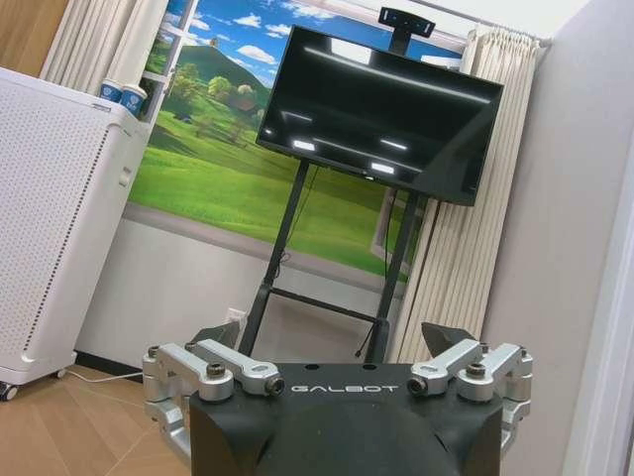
sensor-to-pixel (586,323) distance - 1.18 meters
sensor-to-pixel (486,172) distance - 1.79 meters
sensor-to-pixel (87,124) distance - 1.34 meters
sensor-to-pixel (397,22) distance - 1.77 meters
sensor-to-pixel (444,232) distance - 1.74 meters
sensor-to-pixel (197,274) distance - 1.80 meters
